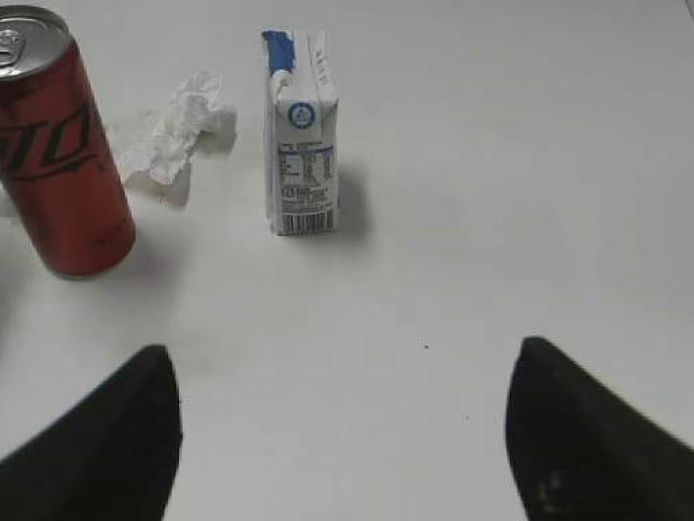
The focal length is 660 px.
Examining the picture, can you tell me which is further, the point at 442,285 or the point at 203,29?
the point at 203,29

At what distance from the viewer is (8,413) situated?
0.330 meters

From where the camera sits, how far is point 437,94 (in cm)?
50.0

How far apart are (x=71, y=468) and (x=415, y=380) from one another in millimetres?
282

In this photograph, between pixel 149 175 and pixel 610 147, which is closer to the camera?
pixel 149 175

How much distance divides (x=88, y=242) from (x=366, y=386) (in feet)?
0.550

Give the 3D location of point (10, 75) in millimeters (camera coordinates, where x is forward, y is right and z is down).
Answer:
(274, -137, -75)

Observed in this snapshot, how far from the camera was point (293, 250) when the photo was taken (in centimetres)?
40.1

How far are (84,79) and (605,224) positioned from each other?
31.5 cm

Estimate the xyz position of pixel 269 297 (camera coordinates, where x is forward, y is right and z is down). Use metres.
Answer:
(0.379, -0.044, 0.021)

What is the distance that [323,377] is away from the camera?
0.349 metres

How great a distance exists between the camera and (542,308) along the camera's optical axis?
383 millimetres

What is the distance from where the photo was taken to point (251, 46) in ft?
1.720

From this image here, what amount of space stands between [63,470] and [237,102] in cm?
42.9

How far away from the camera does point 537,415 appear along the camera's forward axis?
106 mm

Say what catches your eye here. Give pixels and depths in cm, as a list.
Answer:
- crumpled tissue [170, 125]: 43.9 cm

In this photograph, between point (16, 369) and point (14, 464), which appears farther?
point (16, 369)

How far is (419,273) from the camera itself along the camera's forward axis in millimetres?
395
